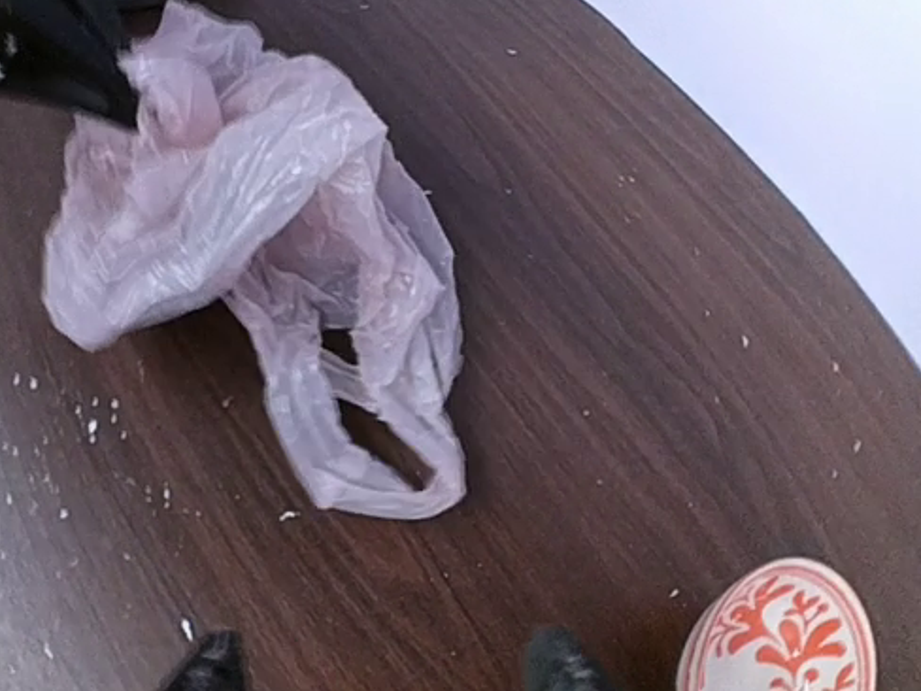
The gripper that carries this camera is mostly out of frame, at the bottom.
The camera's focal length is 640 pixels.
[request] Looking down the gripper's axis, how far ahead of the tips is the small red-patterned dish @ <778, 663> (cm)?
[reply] 9.5
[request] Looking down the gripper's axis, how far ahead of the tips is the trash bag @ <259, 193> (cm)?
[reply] 16.6
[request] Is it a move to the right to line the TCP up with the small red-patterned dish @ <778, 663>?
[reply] yes
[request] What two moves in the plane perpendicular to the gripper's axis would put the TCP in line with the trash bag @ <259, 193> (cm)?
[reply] 4.6 left, then 3.8 up
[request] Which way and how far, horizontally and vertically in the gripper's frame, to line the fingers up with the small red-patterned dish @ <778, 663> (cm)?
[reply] 19.9 right, then 16.9 down
